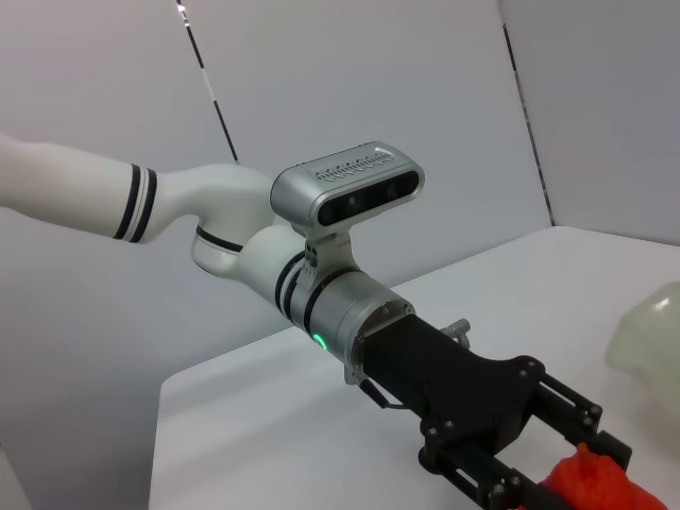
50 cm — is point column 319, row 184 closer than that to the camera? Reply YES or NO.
YES
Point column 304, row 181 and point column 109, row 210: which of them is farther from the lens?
point column 109, row 210
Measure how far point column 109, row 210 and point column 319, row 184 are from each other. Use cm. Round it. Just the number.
19
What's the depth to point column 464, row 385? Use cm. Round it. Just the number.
35
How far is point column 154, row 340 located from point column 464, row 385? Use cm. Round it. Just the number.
63
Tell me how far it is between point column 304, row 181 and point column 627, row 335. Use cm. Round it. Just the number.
26
